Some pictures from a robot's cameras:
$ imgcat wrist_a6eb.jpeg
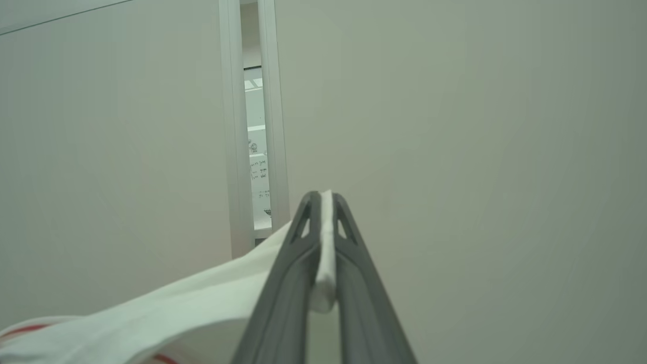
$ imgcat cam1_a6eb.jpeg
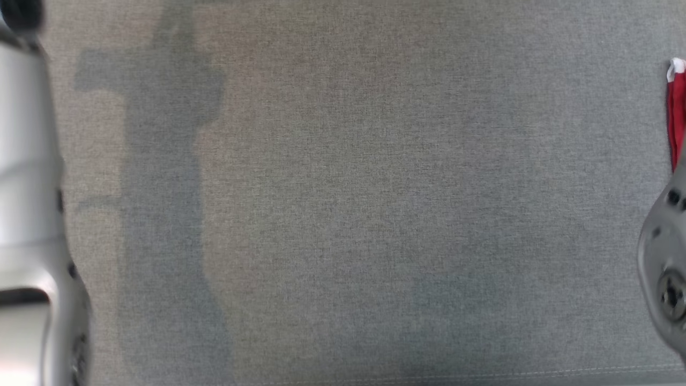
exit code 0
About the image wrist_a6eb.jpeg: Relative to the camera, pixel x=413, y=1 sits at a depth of 505 mm.
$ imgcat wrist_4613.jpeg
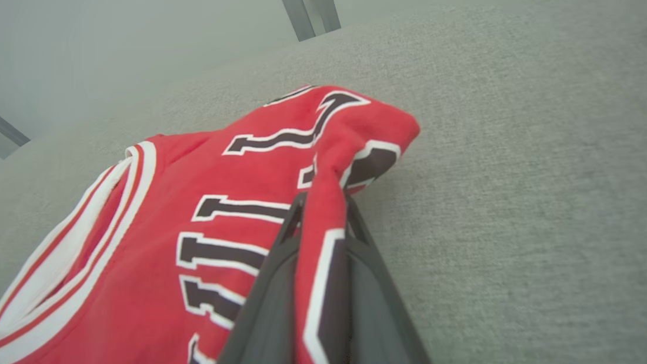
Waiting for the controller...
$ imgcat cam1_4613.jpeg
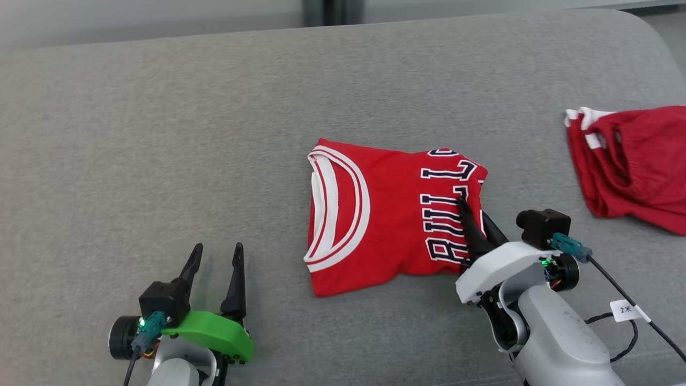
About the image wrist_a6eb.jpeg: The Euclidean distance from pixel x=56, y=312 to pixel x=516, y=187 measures 806 mm.
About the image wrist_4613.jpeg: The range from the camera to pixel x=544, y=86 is 155 mm.
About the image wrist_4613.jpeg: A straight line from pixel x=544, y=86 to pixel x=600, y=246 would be 93 mm long.
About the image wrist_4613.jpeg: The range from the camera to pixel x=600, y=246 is 103 mm.
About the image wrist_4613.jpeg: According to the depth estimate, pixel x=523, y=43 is 185 mm from the camera.
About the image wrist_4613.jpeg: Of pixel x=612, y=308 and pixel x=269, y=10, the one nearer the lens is pixel x=612, y=308.
